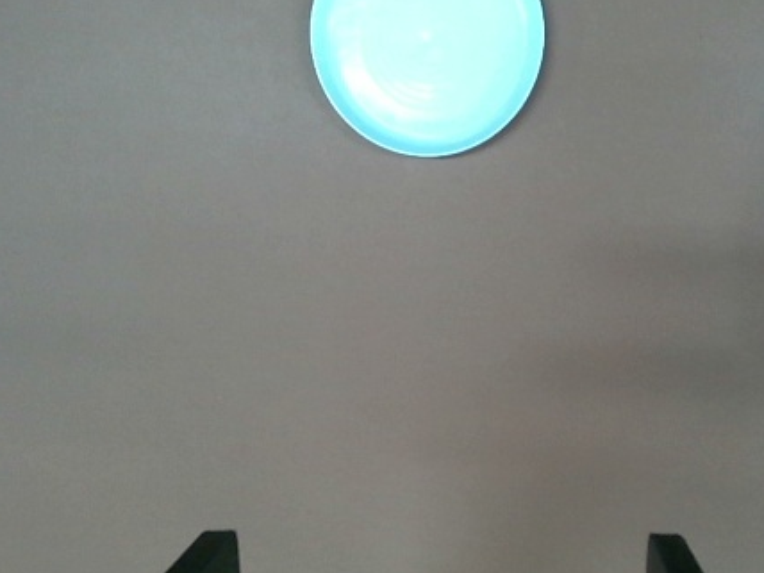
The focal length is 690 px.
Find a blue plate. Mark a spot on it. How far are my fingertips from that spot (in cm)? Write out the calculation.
Where the fingertips would meet: pixel (442, 572), depth ~ 16.4 cm
Blue plate: pixel (427, 22), depth ~ 55.2 cm
Ahead = object depth - fingertip depth = 55.2 - 16.4 = 38.8 cm
Right of the fingertips ~ -3.6 cm
Down from the fingertips ~ -29.3 cm
Straight-line distance = sqrt(ahead**2 + right**2 + down**2) = sqrt(38.8**2 + (-3.6)**2 + (-29.3)**2) = 48.8 cm
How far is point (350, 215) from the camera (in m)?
0.59
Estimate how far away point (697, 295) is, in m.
0.60
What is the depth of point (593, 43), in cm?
55.7
